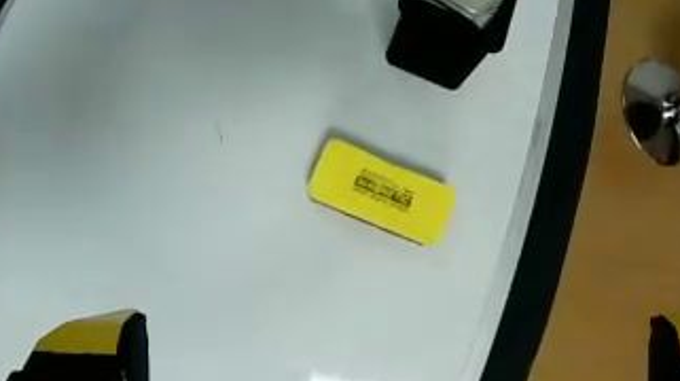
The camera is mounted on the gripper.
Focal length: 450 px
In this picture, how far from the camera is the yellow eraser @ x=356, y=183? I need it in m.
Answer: 0.333 meters
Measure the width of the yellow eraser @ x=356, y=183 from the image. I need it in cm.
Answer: 4.8 centimeters
